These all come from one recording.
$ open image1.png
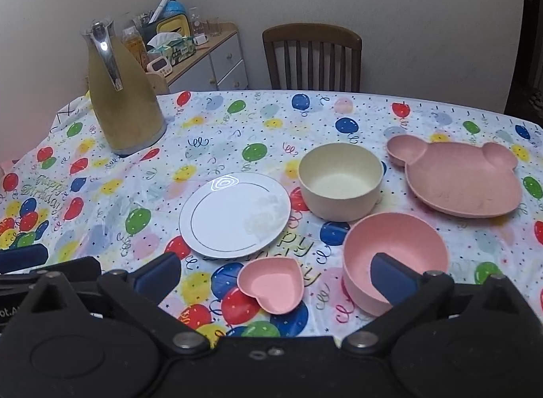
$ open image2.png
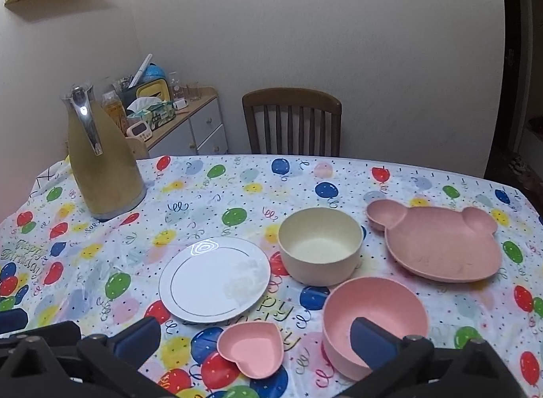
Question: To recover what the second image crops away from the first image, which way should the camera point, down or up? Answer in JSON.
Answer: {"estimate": "down"}

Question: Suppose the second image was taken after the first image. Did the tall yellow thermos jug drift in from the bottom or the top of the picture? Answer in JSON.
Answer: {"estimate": "the top"}

